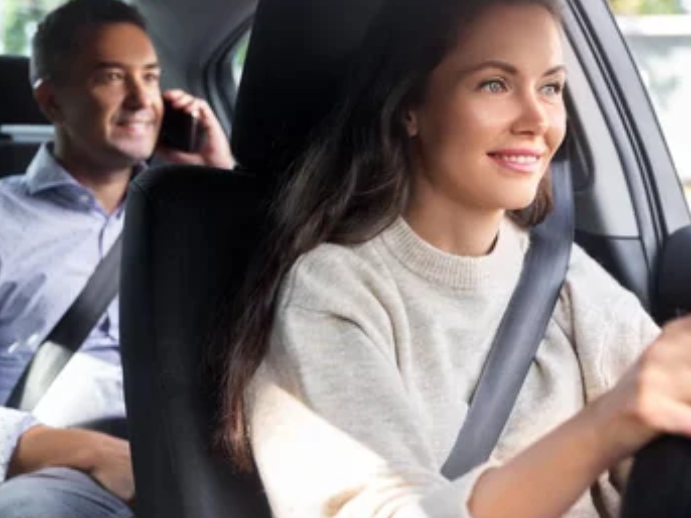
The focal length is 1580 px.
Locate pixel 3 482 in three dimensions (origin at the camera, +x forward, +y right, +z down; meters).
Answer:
(2.37, -0.50, 0.33)

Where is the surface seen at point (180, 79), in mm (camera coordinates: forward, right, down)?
(3425, -355, -386)

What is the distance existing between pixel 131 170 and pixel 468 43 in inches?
58.6

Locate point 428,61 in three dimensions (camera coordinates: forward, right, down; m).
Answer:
(1.57, 0.08, -0.20)

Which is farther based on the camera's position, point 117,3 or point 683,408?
point 117,3

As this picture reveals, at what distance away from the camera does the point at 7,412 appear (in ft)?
8.08

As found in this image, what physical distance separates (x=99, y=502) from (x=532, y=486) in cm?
116

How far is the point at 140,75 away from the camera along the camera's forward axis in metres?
2.92

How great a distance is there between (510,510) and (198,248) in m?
0.60

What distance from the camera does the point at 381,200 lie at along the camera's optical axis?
1.61m

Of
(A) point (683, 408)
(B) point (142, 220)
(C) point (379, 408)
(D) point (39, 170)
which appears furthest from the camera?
(D) point (39, 170)

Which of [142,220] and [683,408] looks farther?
[142,220]

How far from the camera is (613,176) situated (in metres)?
2.43

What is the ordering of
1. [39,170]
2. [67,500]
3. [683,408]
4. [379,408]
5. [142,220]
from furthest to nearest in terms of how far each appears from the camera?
[39,170] → [67,500] → [142,220] → [379,408] → [683,408]

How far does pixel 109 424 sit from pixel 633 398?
1.60 meters

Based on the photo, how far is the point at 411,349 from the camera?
1.53 metres

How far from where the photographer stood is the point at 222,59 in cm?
329

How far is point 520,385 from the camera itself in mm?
1518

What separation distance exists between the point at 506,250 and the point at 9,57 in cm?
206

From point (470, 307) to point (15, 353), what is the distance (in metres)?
1.33

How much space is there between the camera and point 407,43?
1596 mm

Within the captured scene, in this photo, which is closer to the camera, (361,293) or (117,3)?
(361,293)

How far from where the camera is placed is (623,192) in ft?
7.94
